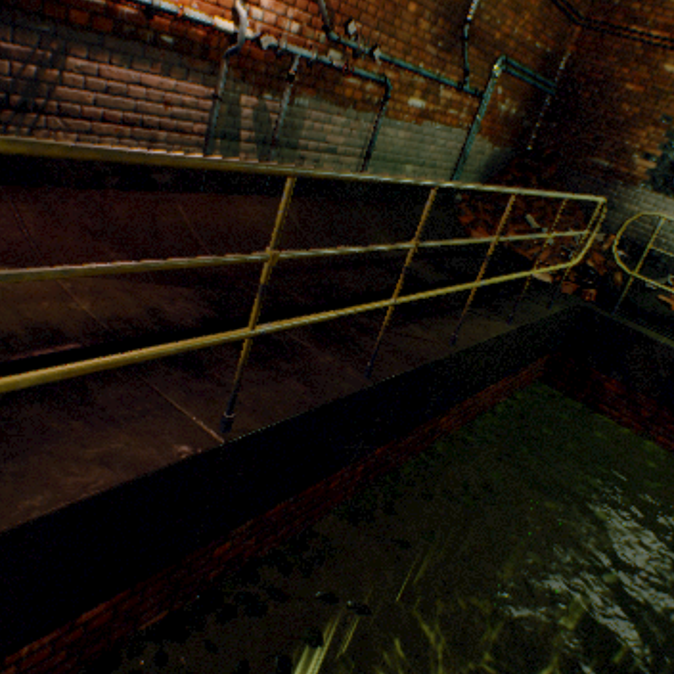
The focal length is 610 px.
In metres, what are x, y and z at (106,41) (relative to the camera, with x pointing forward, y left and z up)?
(3.99, 1.47, 1.89)

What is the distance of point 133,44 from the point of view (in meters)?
4.13

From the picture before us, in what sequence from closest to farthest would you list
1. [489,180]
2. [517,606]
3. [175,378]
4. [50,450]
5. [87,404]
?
[50,450] → [87,404] → [175,378] → [517,606] → [489,180]

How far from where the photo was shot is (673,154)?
29.0 ft

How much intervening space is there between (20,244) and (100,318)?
0.71 meters

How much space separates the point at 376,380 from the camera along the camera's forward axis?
402cm

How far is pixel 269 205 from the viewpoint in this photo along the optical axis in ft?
18.1

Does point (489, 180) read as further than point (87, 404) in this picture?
Yes

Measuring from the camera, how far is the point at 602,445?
788cm

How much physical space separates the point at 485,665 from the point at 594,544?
2.21 m

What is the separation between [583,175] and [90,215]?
799 cm

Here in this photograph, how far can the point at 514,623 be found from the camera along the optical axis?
8.67 metres

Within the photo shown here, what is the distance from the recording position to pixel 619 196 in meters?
9.35

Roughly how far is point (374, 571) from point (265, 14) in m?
5.37

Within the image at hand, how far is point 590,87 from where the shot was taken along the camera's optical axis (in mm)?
9357

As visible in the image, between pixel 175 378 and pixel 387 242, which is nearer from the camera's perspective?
pixel 175 378

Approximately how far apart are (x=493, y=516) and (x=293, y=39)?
273 inches

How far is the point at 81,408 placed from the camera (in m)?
2.85

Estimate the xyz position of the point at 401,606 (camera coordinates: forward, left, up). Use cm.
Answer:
(800, -85, -355)

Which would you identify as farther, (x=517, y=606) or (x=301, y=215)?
(x=517, y=606)

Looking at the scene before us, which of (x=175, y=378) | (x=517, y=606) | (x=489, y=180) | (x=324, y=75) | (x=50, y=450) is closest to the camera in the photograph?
(x=50, y=450)

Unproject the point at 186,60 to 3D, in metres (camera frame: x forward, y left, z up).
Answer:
(4.49, 1.08, 2.00)

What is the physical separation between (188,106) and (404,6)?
271 centimetres
